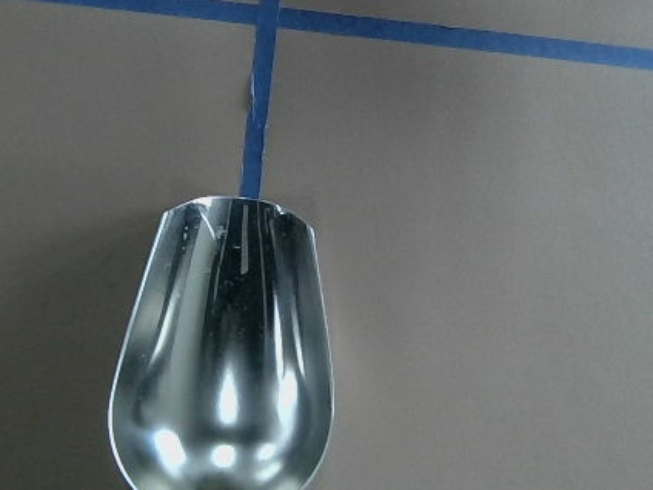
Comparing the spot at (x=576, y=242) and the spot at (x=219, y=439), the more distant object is the spot at (x=576, y=242).
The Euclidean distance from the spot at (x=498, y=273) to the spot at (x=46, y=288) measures 221 mm.
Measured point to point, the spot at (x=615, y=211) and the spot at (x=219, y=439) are 223 mm apart.
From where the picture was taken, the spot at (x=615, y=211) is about 361 mm away.
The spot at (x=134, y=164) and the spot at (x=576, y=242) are 222 mm apart.
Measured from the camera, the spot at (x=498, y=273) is 357 mm away.
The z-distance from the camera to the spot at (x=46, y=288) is 342 mm.
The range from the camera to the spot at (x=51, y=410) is 341 mm.
